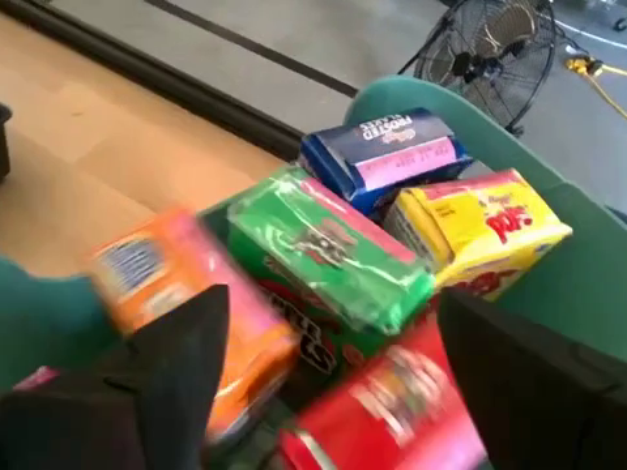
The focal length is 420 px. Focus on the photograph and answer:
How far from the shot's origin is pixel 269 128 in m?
0.351

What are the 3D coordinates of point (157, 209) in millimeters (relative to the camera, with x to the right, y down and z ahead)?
(-111, -18, 298)

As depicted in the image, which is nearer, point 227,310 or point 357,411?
point 227,310

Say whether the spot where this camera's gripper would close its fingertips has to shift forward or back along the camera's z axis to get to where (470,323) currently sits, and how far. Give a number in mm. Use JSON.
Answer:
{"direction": "back", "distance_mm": 19}

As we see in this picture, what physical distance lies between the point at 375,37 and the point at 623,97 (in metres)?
1.303

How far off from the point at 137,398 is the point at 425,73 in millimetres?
1785

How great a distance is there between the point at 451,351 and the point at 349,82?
6.196ft

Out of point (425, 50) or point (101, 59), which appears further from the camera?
point (425, 50)

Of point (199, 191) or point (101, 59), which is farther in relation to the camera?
point (101, 59)

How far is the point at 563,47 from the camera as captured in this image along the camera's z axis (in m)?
2.331

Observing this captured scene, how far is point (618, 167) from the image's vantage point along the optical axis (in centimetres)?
186.3

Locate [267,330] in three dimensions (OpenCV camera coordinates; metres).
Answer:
(-0.016, 0.033, 0.146)

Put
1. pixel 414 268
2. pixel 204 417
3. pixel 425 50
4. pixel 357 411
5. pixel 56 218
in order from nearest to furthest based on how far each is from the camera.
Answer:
pixel 204 417 → pixel 357 411 → pixel 414 268 → pixel 56 218 → pixel 425 50

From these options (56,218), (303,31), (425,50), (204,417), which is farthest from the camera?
(303,31)

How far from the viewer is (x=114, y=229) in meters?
0.283

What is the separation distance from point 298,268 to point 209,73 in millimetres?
1739

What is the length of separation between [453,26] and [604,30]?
1.577 m

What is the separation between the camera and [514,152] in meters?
0.231

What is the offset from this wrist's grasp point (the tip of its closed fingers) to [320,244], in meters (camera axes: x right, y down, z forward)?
(-0.004, -0.014, 0.051)

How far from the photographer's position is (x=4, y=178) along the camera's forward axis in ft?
0.941

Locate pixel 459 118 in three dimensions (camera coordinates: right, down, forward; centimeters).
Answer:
(8.2, -6.6, 24.2)

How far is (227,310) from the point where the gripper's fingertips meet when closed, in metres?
0.028

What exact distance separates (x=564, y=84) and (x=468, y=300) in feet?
8.263

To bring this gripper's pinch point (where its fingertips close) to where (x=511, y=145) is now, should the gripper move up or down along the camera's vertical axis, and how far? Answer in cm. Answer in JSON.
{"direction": "up", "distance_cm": 6.6}

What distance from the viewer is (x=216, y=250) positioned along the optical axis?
161mm

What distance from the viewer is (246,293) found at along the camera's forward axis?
0.500 feet

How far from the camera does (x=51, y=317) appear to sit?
0.576 ft
